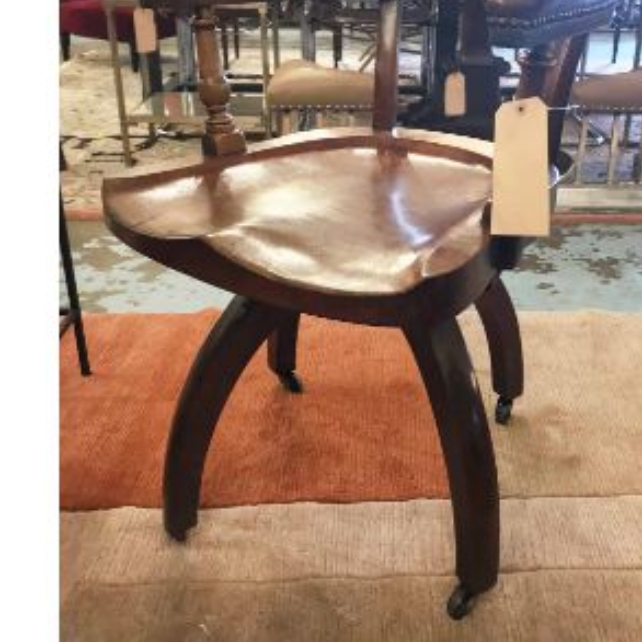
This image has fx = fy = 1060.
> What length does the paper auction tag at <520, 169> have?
121 millimetres
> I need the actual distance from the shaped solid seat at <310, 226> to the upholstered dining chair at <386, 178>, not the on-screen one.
166 millimetres
